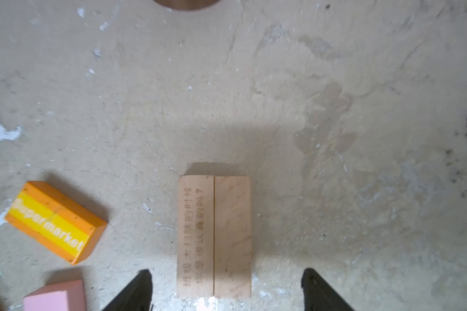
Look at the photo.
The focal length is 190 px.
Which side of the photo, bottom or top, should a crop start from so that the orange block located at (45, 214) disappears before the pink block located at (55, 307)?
top
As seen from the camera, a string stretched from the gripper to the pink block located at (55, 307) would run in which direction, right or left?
left
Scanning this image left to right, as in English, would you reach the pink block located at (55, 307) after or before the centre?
before
